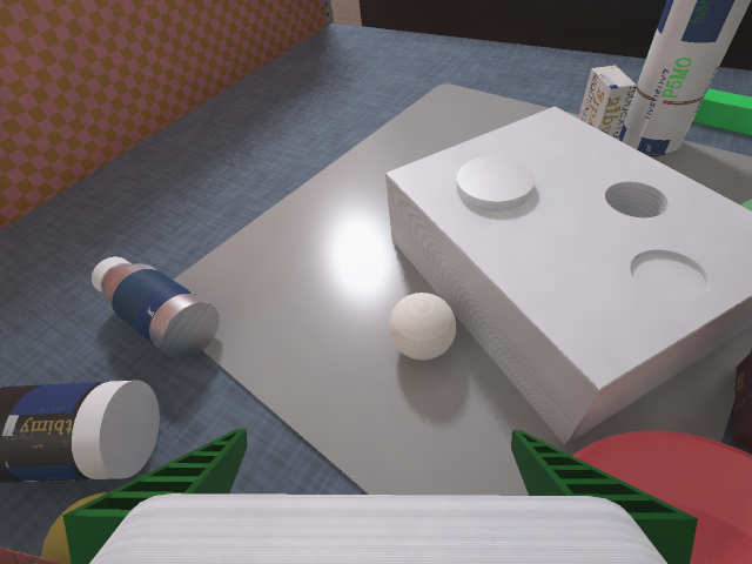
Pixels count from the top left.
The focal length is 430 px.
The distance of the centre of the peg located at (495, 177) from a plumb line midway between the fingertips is 19.9 cm.
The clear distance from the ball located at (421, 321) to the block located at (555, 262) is 1.1 cm.
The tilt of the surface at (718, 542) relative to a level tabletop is 0°.
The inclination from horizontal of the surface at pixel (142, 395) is 90°.
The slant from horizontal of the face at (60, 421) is 14°.
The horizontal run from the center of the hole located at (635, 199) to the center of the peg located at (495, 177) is 8.6 cm.
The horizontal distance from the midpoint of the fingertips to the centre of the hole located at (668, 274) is 17.9 cm.
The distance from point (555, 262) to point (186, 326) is 23.3 cm.
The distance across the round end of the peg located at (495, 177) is 5.0 cm.
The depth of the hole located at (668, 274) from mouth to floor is 0.4 cm.
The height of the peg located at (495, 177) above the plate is 0.8 cm.
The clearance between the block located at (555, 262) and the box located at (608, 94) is 5.3 cm.
